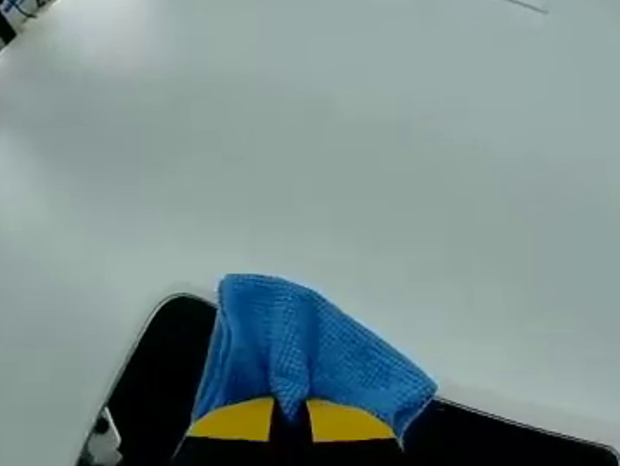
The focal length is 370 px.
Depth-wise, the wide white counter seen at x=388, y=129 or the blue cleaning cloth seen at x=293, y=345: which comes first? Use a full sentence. Of the wide white counter seen at x=388, y=129 and the blue cleaning cloth seen at x=293, y=345, nearest the camera position is the blue cleaning cloth.
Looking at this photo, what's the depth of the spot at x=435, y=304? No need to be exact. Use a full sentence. The camera is separated from the spot at x=435, y=304 by 15cm.
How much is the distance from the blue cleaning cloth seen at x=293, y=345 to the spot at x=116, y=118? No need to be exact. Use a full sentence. distance from the blue cleaning cloth seen at x=293, y=345 to the spot at x=116, y=118 is roughly 21cm
